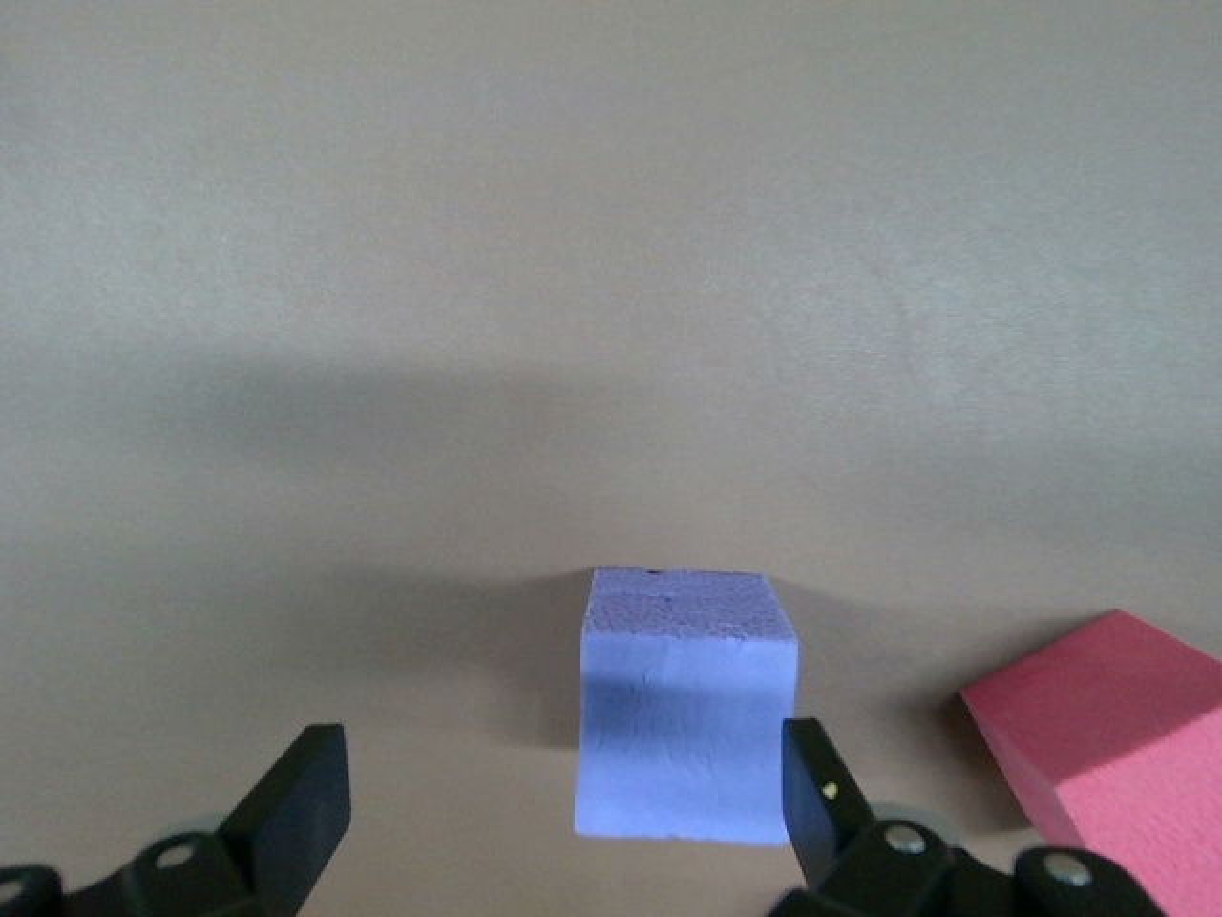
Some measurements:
How far does the purple block seen at <690, 650> extend at its longest?
Answer: 7.9 cm
For a two-finger grasp, how wide is the purple block seen at <690, 650>?
Answer: 5.6 cm
How much distance lies between the red block seen at <1100, 726> and the purple block seen at <690, 650>, point to point?
Answer: 12.3 cm
